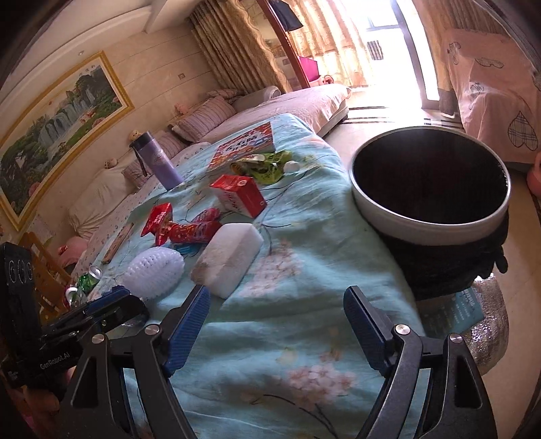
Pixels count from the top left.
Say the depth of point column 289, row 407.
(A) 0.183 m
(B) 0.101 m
B
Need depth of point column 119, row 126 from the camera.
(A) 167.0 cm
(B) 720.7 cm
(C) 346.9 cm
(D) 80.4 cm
A
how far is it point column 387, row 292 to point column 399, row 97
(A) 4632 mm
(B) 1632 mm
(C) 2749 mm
C
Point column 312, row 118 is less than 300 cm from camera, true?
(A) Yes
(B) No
A
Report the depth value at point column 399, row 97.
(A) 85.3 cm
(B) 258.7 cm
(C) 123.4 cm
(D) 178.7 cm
D
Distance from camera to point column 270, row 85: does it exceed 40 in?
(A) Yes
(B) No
A
